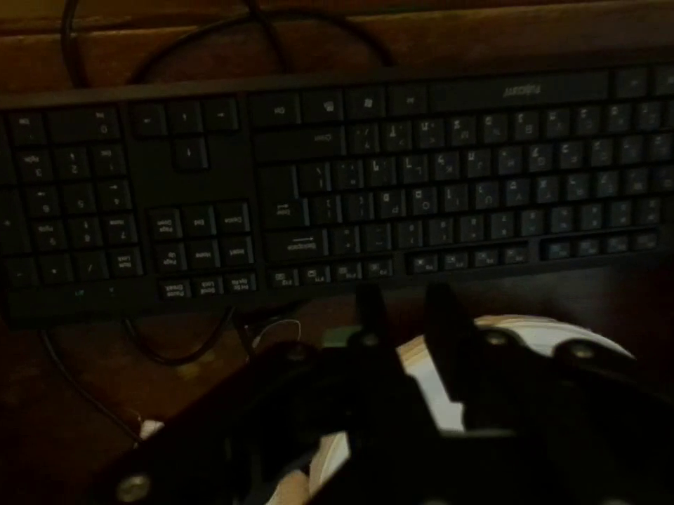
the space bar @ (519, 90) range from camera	12 inches
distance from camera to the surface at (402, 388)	4 inches
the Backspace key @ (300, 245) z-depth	12 inches
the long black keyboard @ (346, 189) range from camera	12 inches
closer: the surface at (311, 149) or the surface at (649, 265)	The surface at (311, 149)
